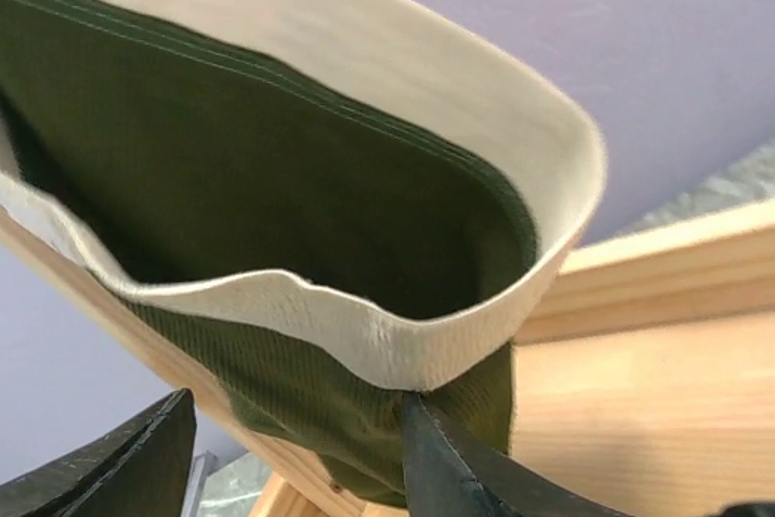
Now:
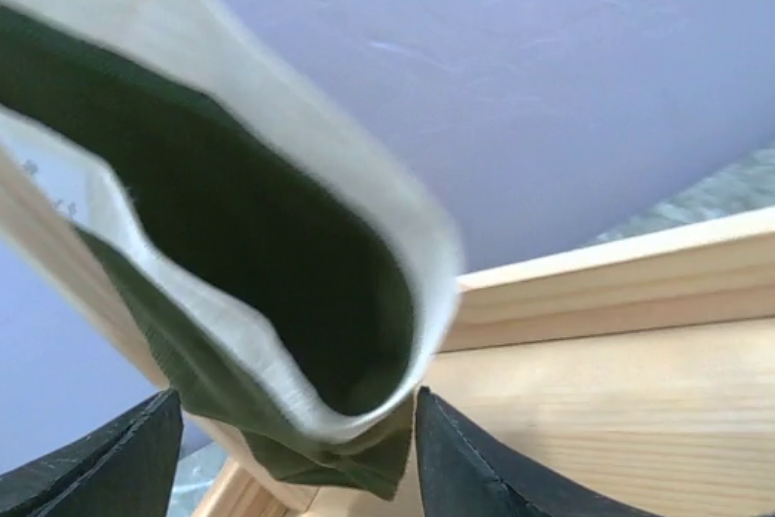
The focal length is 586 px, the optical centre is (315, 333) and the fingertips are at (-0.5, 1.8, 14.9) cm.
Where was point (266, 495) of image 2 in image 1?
[313, 508]
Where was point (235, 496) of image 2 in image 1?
[283, 511]
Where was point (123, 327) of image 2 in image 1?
[156, 346]
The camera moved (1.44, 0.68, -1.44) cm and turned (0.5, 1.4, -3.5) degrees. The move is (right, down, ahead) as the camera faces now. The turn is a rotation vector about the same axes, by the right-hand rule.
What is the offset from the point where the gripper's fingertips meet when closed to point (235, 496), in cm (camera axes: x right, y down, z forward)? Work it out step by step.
Same point in image 1: (283, 511)
Lens distortion: small
With the camera's turn undone = (283, 511) rotated by (-0.5, -1.4, 3.5) degrees = (257, 514)
Disparity in x = 257 - 235 = 22 px
Pixels from centre = 257 - 315 = -58 px
Depth = (focal length · move right - pixels from centre · move ahead) / disparity = (586 · 1.44 - (-58) · (-1.44)) / 22 = (843.84 - 83.52) / 22 = 760.32 / 22 = 34.6 cm
Right of the camera = (x - centre x) · depth / focal length = (235 - 315) · 34.6 / 586 = -4.7 cm
Down from the camera = (y - centre y) · depth / focal length = (496 - 333) · 34.6 / 586 = 9.6 cm
Offset = (right, down, depth) - fingertips = (-4.7, 9.6, 34.6) - (-0.5, 1.8, 14.9) = (-4.2, 7.8, 19.7) cm
Would closing now pinch that exact spot? no
